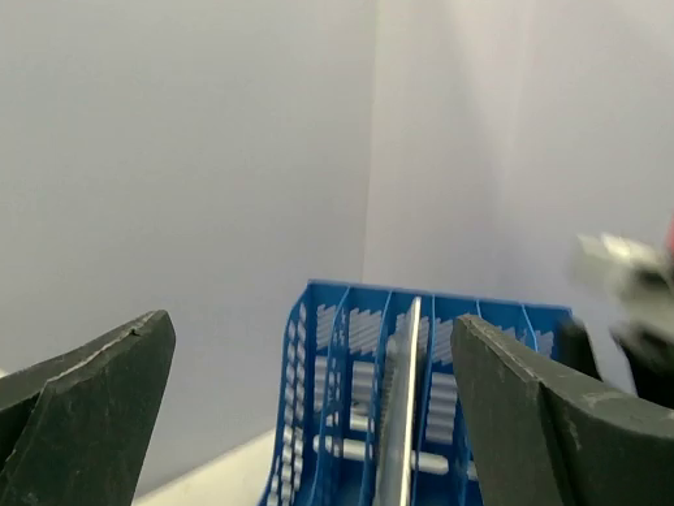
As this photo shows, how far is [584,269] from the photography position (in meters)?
0.268

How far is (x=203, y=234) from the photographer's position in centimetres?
68.9

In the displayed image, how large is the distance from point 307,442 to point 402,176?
0.443m

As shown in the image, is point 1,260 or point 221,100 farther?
point 221,100

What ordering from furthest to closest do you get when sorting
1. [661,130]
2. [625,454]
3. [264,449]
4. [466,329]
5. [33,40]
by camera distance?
[264,449], [661,130], [33,40], [466,329], [625,454]

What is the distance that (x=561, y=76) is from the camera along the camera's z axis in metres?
0.657

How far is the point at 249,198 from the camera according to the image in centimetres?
73.4

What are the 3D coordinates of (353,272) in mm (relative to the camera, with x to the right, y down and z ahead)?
(30, 36, 943)

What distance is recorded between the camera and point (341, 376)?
25.83 inches

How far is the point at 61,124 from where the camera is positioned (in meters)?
0.533

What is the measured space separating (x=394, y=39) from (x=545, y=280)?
434 millimetres

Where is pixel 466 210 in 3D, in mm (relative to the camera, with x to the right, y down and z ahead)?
(196, -65, 780)

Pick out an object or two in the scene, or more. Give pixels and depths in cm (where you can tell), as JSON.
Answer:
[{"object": "pale sheet", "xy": [397, 406]}, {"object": "blue rack", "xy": [325, 471], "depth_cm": 62.0}]

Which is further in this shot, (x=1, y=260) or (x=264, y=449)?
(x=264, y=449)

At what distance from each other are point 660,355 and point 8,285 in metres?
0.573

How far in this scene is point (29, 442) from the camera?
0.080m

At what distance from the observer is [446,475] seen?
0.659 metres

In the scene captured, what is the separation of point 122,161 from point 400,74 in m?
0.451
